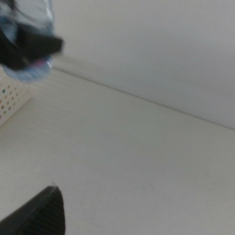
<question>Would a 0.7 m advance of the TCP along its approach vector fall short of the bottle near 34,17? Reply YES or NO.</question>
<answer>NO</answer>
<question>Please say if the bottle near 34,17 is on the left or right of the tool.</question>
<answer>Left</answer>
